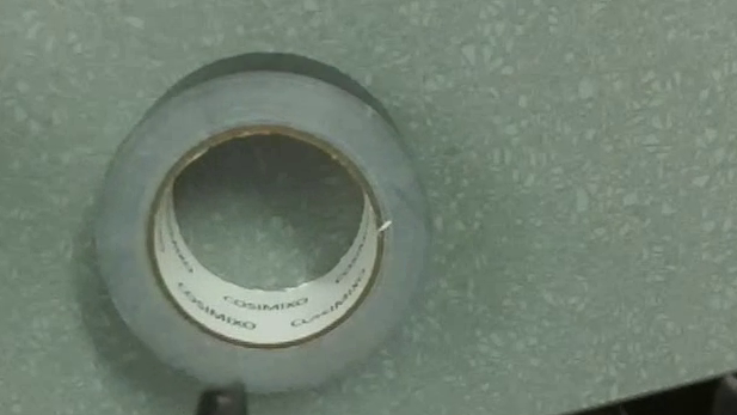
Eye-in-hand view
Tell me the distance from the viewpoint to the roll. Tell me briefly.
In camera coordinates, the roll has a depth of 315 mm.
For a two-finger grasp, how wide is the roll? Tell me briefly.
The breadth of the roll is about 113 mm.
